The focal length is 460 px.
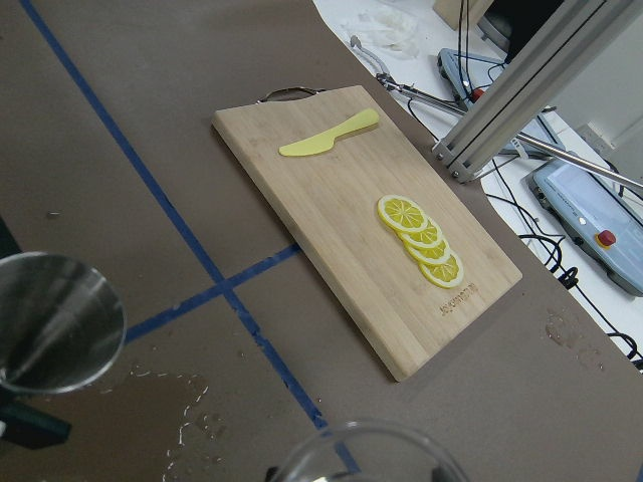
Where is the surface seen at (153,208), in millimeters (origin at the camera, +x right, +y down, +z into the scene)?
(-151, -28, 414)

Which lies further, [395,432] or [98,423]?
[395,432]

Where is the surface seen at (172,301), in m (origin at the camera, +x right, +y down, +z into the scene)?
(-0.121, 0.050, 0.374)

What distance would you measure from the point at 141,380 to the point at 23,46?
35.3 centimetres

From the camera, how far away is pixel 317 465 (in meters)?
0.349

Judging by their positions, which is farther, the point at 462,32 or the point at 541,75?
the point at 462,32

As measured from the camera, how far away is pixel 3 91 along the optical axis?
0.415 meters

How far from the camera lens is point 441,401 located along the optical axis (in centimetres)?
43.1

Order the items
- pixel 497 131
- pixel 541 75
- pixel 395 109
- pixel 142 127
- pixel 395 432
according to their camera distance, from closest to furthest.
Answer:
1. pixel 395 432
2. pixel 142 127
3. pixel 541 75
4. pixel 497 131
5. pixel 395 109

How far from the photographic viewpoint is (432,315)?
1.513 feet

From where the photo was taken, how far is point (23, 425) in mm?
167

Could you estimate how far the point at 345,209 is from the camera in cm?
49.2

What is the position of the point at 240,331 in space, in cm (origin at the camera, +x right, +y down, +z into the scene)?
(-6.8, 7.7, 38.5)

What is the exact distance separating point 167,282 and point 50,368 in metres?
0.196

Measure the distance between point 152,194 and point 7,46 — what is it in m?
0.209

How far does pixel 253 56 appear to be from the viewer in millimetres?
601

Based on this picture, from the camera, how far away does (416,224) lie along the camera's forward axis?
508 millimetres

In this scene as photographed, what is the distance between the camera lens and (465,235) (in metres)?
0.552

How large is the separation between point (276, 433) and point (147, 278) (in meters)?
0.159

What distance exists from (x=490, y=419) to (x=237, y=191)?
33.1 cm

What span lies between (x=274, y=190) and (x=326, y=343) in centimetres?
16.0

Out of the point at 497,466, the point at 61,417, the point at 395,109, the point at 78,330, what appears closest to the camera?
the point at 78,330

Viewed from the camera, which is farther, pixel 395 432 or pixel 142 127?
pixel 142 127
